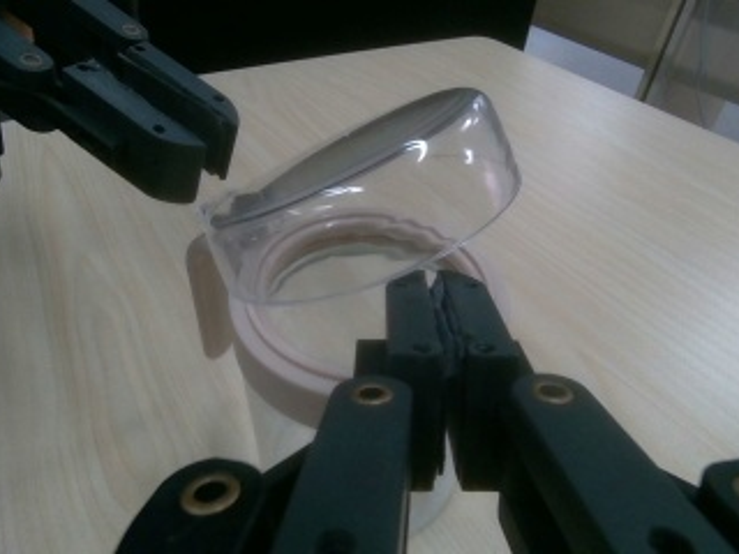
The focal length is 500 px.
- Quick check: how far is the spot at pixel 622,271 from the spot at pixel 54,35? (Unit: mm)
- It comes to 300 millimetres.
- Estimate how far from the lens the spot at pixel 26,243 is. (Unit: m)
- Looks like 0.294 metres.
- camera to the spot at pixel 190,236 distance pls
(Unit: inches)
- It's 12.0 inches away.
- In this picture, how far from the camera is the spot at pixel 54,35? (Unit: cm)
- About 17.5 centimetres.
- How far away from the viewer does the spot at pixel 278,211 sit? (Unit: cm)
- About 13.9 centimetres.
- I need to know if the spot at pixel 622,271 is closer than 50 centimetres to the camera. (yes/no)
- yes
